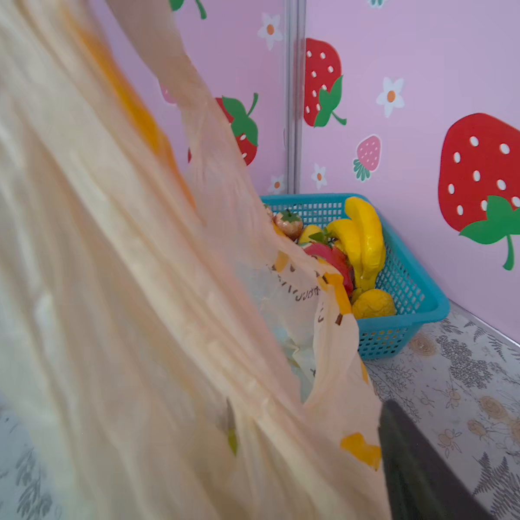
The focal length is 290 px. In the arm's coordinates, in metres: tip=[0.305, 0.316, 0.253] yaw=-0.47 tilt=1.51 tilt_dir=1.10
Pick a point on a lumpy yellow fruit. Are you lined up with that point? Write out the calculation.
Lumpy yellow fruit: pixel (374, 303)
Spot straight below the gripper: below the image
Gap right in the image ≈ 0.118 m
Gap up in the image ≈ 0.260 m
Image right, in the arm's axes = (cos(yaw), sin(yaw)) = (cos(-0.47), sin(-0.47)) = (0.892, -0.453)
Image up, in the arm's axes = (-sin(yaw), cos(yaw)) = (0.453, 0.892)
Move = gap right × image right + gap up × image up = 0.118 × (0.892, -0.453) + 0.260 × (0.453, 0.892) = (0.223, 0.178) m
New position = tip + move = (0.305, 0.316) + (0.223, 0.178) = (0.528, 0.494) m
Distance to move = √(0.223² + 0.178²) = 0.285 m
Lined up (within 0.02 m)? 0.285 ≥ 0.02, so no
